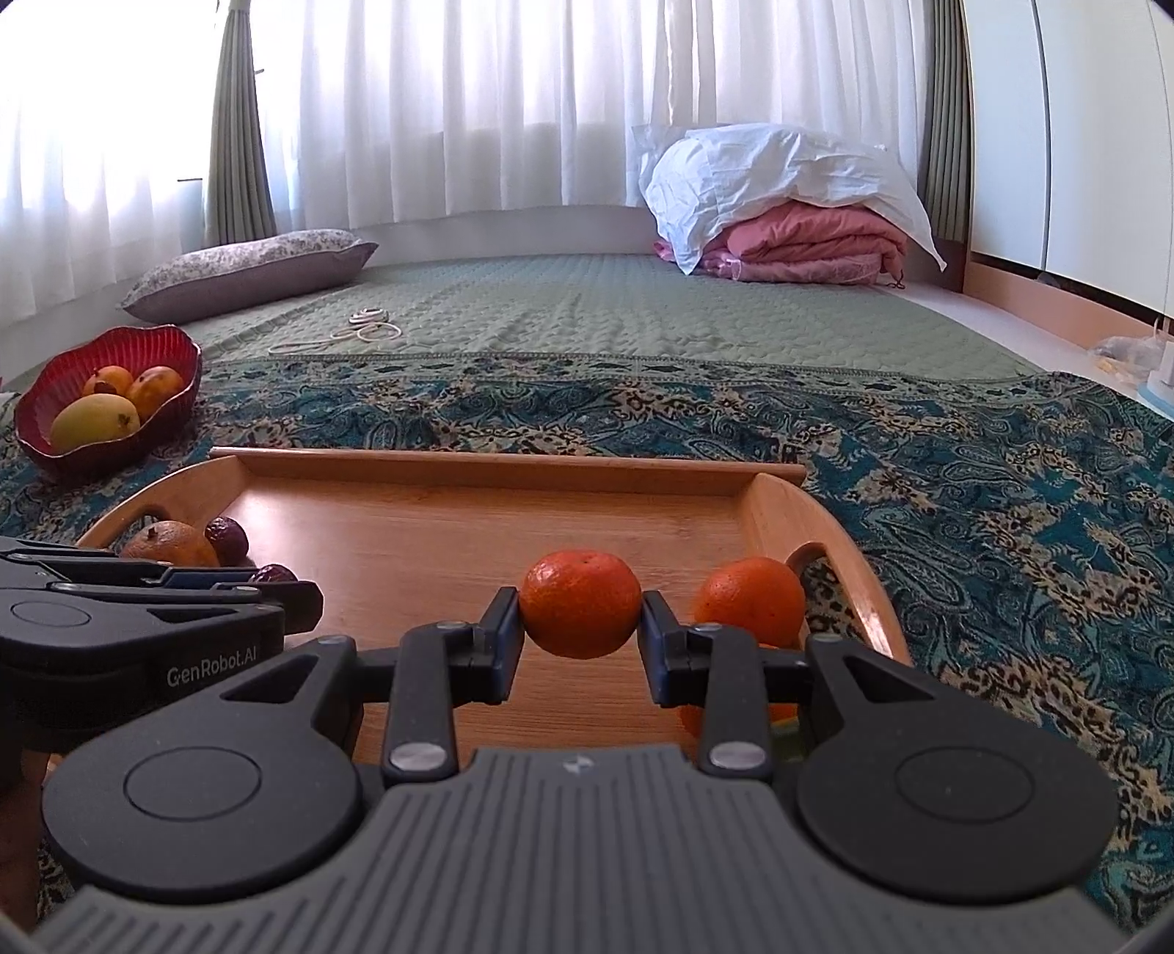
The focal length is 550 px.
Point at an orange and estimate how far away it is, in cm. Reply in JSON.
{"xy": [580, 597], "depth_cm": 12.4}
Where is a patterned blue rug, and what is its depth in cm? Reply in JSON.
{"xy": [1012, 511], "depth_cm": 27.4}
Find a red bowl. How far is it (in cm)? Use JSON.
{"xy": [136, 349], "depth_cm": 43.8}
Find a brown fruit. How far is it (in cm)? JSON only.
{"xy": [169, 541], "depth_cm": 17.6}
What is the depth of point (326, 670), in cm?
7.3
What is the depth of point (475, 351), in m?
0.58
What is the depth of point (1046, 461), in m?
0.34
